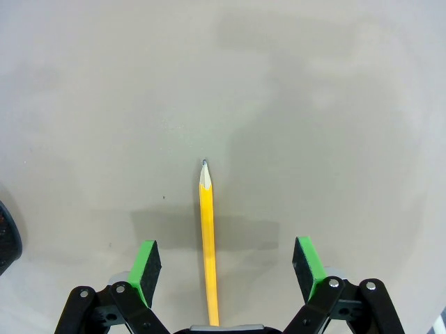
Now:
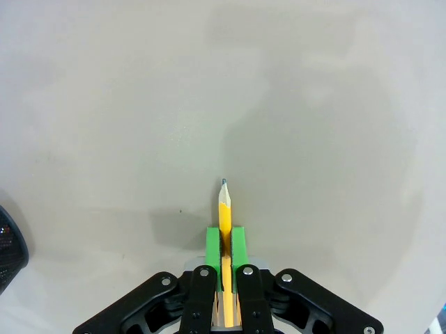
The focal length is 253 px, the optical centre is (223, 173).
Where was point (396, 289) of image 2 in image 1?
[395, 283]
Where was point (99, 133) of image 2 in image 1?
[84, 120]
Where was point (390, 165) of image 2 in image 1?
[379, 147]
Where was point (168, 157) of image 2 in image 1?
[148, 141]
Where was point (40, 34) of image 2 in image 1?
[32, 31]
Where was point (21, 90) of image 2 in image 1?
[16, 84]
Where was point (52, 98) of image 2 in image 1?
[43, 89]
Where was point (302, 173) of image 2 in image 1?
[283, 155]
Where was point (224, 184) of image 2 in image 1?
[204, 165]
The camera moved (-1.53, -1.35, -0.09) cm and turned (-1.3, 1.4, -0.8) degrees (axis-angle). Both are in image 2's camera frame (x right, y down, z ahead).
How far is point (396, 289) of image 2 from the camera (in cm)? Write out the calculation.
In image 1: (395, 283)
Lens distortion: too large to triangulate
Estimated depth ≈ 19.0 cm
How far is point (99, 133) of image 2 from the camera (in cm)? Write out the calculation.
In image 1: (84, 120)
Lens distortion: too large to triangulate
Estimated depth ≈ 13.7 cm
